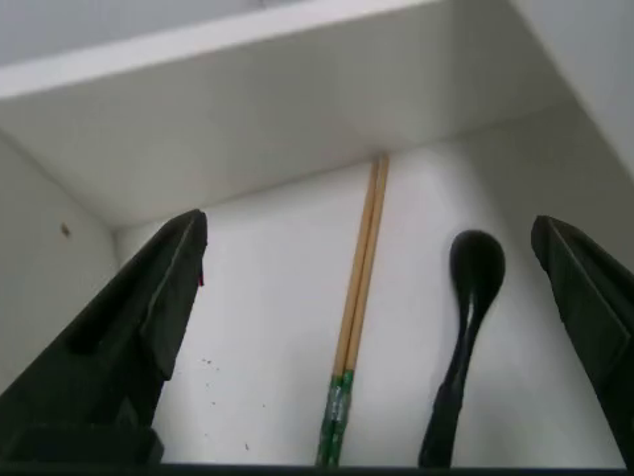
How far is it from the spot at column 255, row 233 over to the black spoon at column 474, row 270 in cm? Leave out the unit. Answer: 15.5
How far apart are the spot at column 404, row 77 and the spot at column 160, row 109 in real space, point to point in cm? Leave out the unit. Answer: 14.5
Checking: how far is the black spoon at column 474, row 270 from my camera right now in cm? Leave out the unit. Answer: 28.7
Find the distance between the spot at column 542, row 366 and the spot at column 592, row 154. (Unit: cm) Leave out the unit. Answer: 17.7
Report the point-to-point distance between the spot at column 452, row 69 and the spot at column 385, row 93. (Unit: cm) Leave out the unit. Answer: 4.5
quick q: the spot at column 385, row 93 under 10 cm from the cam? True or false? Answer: false
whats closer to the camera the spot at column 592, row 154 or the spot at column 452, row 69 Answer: spot at column 452, row 69
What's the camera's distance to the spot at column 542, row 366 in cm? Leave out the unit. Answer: 26.8
